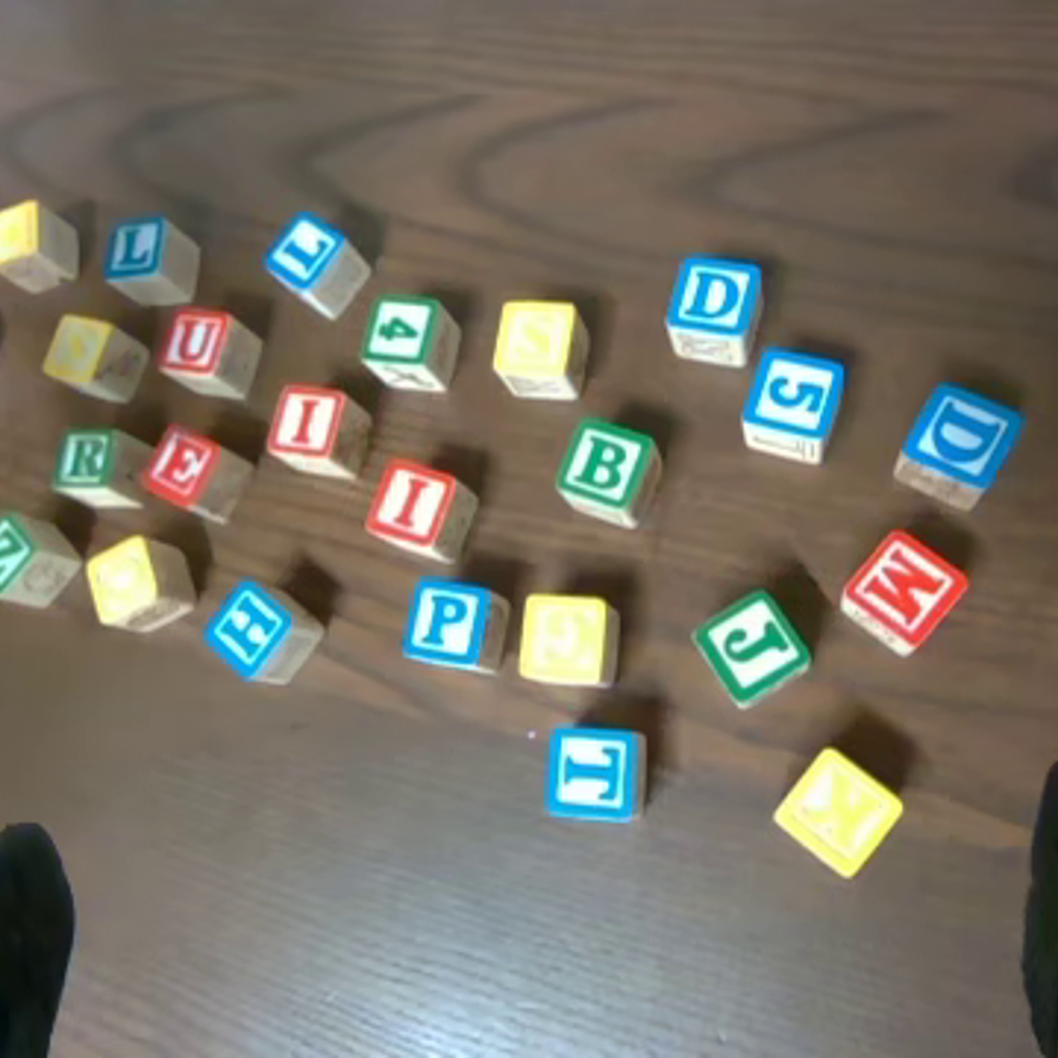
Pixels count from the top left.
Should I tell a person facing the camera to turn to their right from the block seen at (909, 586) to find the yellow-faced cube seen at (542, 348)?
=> yes
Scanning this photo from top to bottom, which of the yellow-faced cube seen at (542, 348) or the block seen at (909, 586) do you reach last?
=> the block
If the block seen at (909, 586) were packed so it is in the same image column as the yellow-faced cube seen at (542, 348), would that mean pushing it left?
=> yes
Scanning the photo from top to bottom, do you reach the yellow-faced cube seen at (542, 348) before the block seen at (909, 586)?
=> yes
